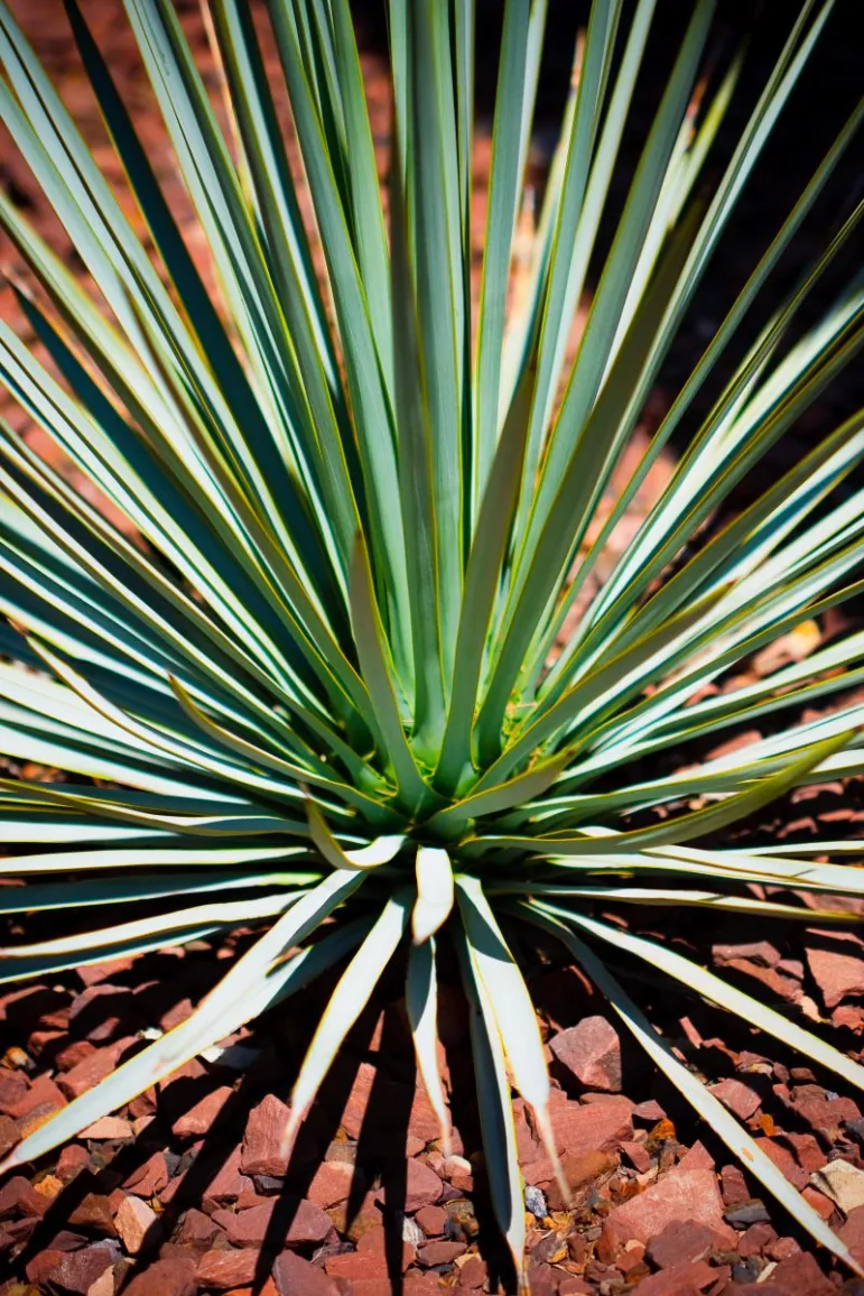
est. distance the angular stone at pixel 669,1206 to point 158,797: 11.0 in.
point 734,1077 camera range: 27.0 in.
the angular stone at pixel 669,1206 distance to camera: 25.2 in.
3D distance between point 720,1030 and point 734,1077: 1.1 in.
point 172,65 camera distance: 26.4 in.
